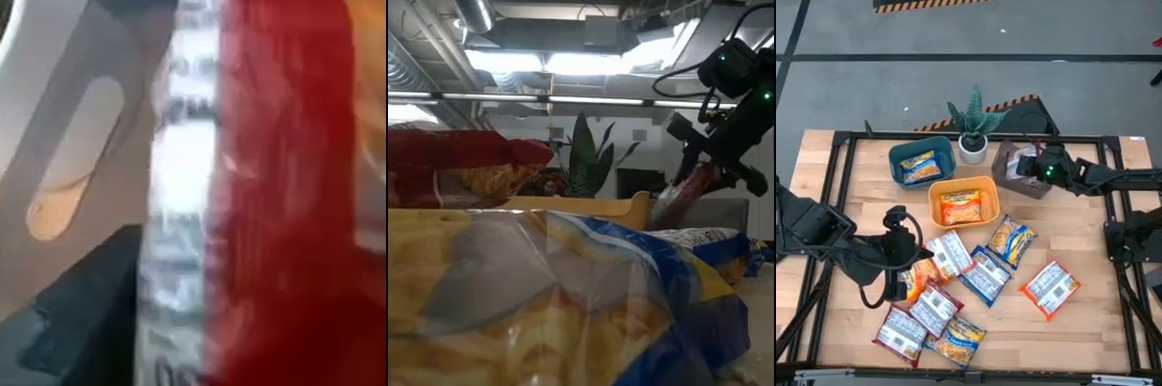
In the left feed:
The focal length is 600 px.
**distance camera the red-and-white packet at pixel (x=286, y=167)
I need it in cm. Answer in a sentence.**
Its depth is about 6.7 centimetres.

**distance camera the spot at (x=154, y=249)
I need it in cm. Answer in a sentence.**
Its depth is about 7.1 centimetres.

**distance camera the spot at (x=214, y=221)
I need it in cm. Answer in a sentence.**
Its depth is about 6.6 centimetres.

